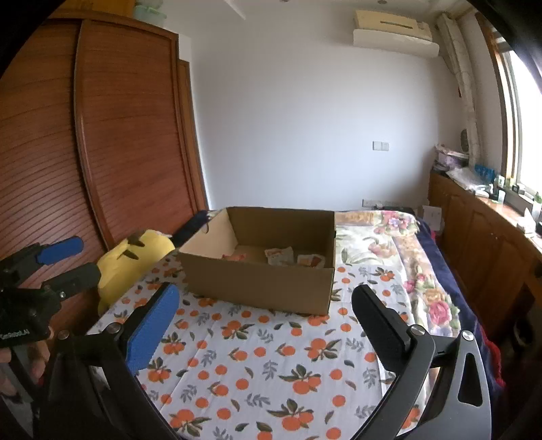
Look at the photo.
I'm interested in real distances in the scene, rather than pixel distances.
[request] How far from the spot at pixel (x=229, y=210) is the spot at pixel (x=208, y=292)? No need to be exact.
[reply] 248 mm
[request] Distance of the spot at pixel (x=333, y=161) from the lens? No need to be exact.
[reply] 1904 mm
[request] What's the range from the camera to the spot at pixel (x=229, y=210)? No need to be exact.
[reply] 587 mm
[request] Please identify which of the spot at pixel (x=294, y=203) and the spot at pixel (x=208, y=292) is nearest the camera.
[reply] the spot at pixel (x=208, y=292)
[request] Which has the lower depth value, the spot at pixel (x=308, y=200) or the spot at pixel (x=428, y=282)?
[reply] the spot at pixel (x=428, y=282)
